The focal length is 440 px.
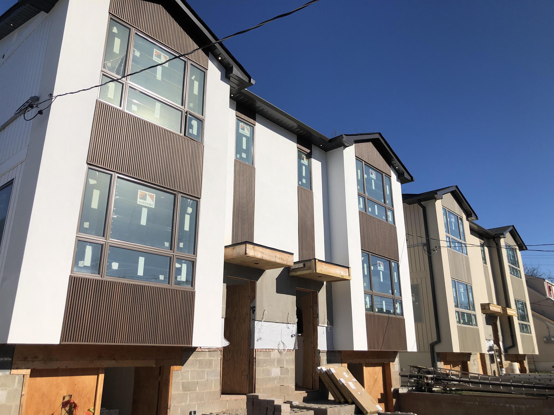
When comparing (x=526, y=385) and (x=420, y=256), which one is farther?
(x=420, y=256)

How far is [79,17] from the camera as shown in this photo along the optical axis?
360 inches

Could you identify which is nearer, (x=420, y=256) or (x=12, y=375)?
(x=12, y=375)

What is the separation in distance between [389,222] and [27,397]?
1365 centimetres

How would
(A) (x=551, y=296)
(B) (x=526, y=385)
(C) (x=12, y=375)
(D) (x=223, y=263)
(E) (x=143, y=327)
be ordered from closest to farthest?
(C) (x=12, y=375) → (E) (x=143, y=327) → (D) (x=223, y=263) → (B) (x=526, y=385) → (A) (x=551, y=296)

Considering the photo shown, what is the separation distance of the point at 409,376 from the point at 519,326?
1603 cm

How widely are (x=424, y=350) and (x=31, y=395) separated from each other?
17456 millimetres

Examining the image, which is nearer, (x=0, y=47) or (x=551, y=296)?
(x=0, y=47)

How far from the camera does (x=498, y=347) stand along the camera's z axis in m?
26.8

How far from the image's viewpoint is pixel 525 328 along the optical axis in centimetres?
2983

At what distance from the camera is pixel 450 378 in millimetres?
16328

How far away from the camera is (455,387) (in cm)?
1622

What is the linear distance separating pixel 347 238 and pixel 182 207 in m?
7.08

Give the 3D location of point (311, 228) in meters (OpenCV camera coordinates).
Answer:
(1.17, 0.71, 14.93)

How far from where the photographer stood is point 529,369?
3500cm

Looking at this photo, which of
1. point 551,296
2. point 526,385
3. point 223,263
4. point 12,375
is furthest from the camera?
point 551,296

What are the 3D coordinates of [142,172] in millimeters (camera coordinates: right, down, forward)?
(-2844, -737, 9336)

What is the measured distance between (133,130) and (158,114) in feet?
3.07

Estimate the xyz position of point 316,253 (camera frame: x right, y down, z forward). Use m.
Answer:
(1.31, 1.54, 14.84)

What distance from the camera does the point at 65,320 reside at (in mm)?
7512

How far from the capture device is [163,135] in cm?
1007

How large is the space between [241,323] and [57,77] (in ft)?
25.0

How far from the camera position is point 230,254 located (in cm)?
1120
